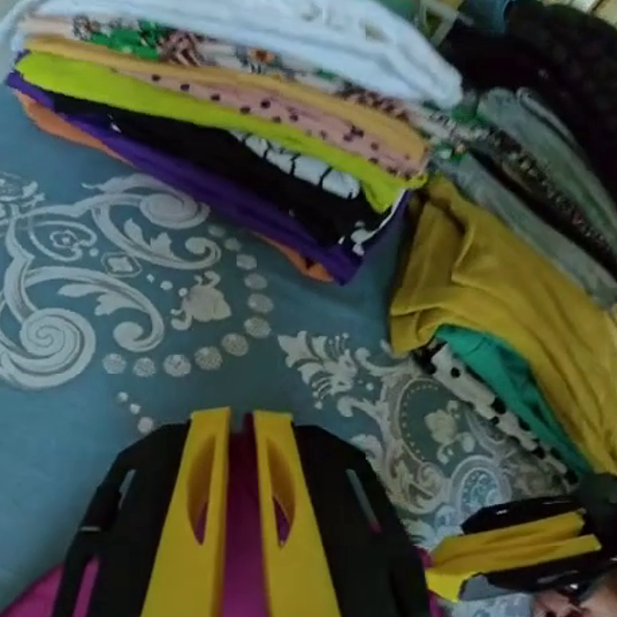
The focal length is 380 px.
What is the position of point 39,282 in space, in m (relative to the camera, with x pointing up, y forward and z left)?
(0.047, 0.357, 0.289)

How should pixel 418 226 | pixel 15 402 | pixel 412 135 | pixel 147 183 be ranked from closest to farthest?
1. pixel 15 402
2. pixel 412 135
3. pixel 147 183
4. pixel 418 226

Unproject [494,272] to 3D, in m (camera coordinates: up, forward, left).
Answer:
(0.064, 0.521, -0.261)

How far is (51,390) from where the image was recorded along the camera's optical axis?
11.77 inches

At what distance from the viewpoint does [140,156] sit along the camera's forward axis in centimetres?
44.5

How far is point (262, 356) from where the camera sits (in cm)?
41.6

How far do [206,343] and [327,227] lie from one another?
188 millimetres

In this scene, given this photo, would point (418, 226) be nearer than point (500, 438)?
No

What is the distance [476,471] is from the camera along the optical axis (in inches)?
18.16

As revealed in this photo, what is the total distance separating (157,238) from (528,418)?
0.56m

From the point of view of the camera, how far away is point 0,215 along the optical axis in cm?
38.6

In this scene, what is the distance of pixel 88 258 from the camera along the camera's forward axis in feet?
1.31

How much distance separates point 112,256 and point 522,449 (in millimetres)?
641

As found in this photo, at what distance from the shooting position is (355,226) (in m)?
0.46

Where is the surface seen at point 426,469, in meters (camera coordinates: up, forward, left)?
(-0.186, 0.425, -0.151)

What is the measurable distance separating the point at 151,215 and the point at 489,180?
0.81 m

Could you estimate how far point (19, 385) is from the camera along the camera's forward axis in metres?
0.29

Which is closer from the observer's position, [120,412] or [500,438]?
[120,412]

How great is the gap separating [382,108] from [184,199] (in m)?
0.29

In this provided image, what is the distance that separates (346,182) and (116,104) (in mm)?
273

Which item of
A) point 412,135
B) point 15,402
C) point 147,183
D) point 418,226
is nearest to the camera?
point 15,402

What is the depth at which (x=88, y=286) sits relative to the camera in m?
0.38
